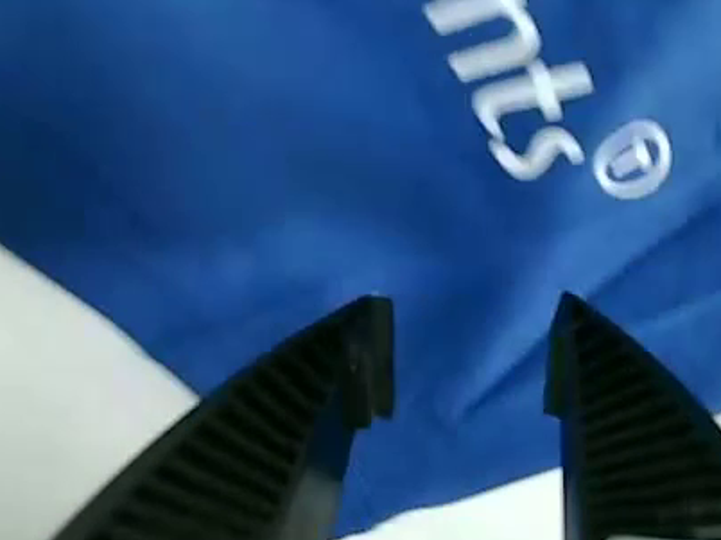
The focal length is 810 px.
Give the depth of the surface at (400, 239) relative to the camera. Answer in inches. 6.2in
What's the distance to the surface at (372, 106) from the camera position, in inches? 5.4in
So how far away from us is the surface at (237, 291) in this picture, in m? 0.163m
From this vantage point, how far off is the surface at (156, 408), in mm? 184mm
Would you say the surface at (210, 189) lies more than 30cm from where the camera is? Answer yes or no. no
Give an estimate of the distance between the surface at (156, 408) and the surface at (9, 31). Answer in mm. 87mm
